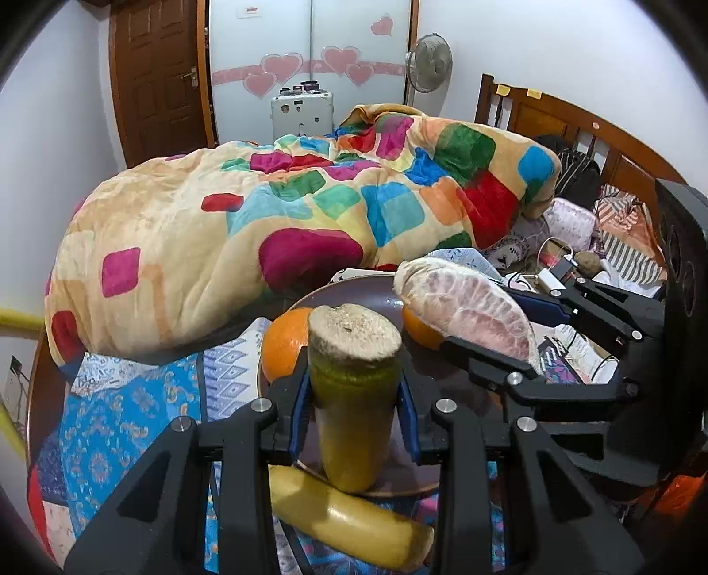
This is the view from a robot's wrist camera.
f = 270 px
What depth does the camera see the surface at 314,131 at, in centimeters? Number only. 138
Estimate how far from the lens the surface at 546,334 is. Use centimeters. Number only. 23
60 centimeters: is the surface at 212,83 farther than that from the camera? yes
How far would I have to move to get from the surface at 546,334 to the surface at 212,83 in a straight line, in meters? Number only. 2.00
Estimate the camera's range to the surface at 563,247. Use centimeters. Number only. 69
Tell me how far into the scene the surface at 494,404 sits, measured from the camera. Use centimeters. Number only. 17
